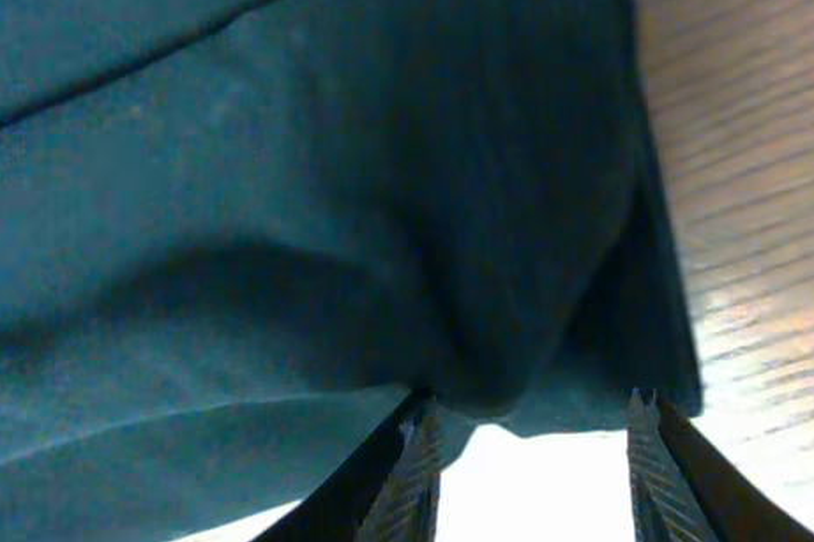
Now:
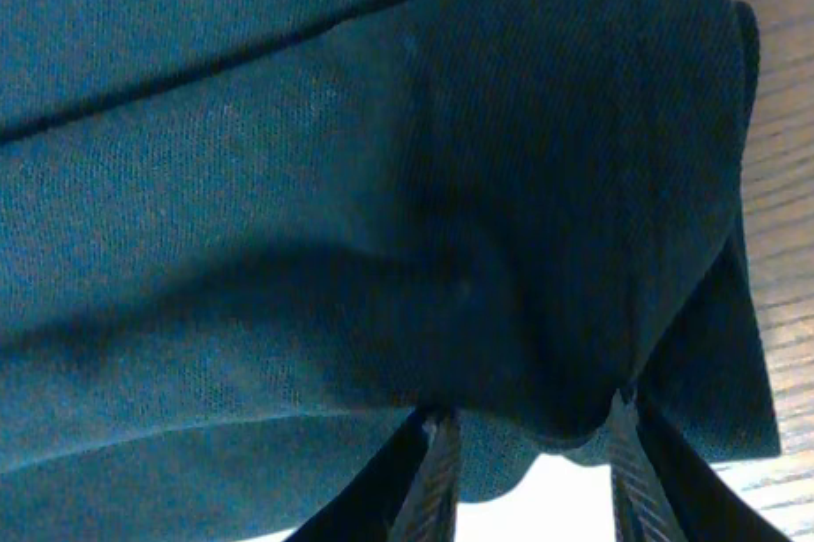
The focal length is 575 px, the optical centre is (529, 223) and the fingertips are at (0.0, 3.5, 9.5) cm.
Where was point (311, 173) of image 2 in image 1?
[227, 167]
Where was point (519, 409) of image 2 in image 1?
[447, 386]
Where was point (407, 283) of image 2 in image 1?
[323, 272]
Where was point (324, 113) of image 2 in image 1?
[231, 107]
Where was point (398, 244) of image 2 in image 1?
[311, 228]
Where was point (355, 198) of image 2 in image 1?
[271, 189]
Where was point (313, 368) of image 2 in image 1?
[246, 359]
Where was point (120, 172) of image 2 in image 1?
[43, 178]
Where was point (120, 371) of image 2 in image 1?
[62, 373]
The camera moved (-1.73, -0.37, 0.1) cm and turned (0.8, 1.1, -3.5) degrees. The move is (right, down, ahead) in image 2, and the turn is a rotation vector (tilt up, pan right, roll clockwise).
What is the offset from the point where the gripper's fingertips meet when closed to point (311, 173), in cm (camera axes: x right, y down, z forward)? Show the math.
Match in image 1: (227, 167)
Lens distortion: small
With the camera's turn undone = (227, 167) rotated by (-0.8, -1.1, 3.5) degrees = (217, 156)
Parallax in x = 217 - 311 = -94 px
Pixels from centre = 217 - 529 = -312 px
Depth = (focal length * move right - pixels from centre * move ahead) / parallax = (575 * (-1.73) - (-312) * 0.1) / (-94) = (-994.75 - (-31.2)) / (-94) = -963.55 / (-94) = 10.3 cm
Right of the camera = (x - centre x) * depth / focal length = (311 - 529) * 10.3 / 575 = -3.9 cm
Down from the camera = (y - centre y) * depth / focal length = (173 - 223) * 10.3 / 575 = -0.9 cm
From the fingertips = (right, down, depth) - fingertips = (-3.9, -0.9, 10.3) - (0.0, 3.5, 9.5) = (-3.9, -4.4, 0.8) cm
Would the fingertips close on that exact spot? no
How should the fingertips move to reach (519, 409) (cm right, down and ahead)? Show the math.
Match in image 1: (447, 386)
Lens distortion: small
With the camera's turn undone = (447, 386) rotated by (-0.8, -1.1, 3.5) degrees = (425, 390)
Parallax in x = 425 - 519 = -94 px
Pixels from centre = 425 - 529 = -104 px
Depth = (focal length * move right - pixels from centre * move ahead) / parallax = (575 * (-1.73) - (-104) * 0.1) / (-94) = (-994.75 - (-10.4)) / (-94) = -984.35 / (-94) = 10.5 cm
Right of the camera = (x - centre x) * depth / focal length = (519 - 529) * 10.5 / 575 = -0.2 cm
Down from the camera = (y - centre y) * depth / focal length = (409 - 223) * 10.5 / 575 = 3.4 cm
From the fingertips = (right, down, depth) - fingertips = (-0.2, 3.4, 10.5) - (0.0, 3.5, 9.5) = (-0.2, -0.1, 1.0) cm
Would the fingertips close on that exact spot? maybe
